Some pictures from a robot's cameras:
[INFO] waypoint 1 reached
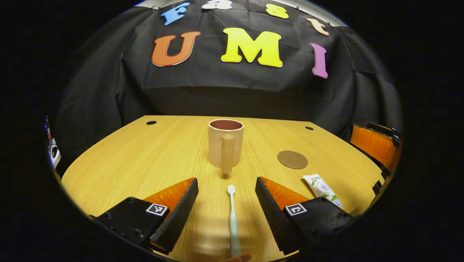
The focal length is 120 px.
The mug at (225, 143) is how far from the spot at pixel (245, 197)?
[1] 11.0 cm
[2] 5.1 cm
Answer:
[1]
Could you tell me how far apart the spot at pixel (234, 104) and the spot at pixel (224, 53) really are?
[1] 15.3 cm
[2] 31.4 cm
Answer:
[2]
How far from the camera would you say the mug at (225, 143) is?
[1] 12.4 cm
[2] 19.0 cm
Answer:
[2]
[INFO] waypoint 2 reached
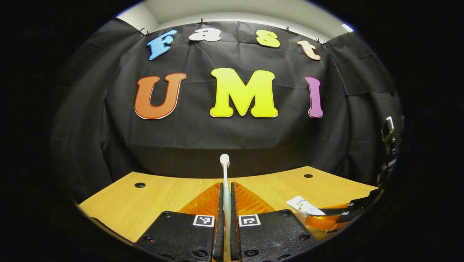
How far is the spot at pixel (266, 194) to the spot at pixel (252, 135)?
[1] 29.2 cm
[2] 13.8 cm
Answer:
[1]
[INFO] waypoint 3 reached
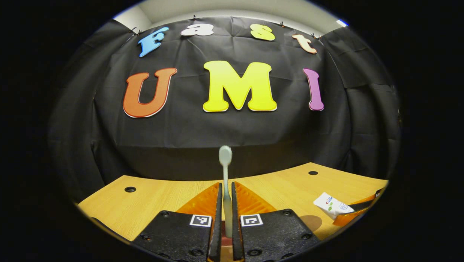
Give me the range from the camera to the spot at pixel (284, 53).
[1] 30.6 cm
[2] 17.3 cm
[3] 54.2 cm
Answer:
[3]
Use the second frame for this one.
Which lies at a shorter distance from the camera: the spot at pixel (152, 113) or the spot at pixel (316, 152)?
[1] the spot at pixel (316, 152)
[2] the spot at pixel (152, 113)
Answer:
[2]
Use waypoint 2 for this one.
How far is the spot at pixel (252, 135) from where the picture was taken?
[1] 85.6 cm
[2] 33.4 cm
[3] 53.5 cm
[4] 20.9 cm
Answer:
[3]
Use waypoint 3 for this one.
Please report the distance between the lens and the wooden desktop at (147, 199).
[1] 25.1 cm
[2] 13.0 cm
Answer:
[1]
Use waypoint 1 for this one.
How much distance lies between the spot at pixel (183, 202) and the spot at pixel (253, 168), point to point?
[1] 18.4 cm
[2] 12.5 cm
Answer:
[1]
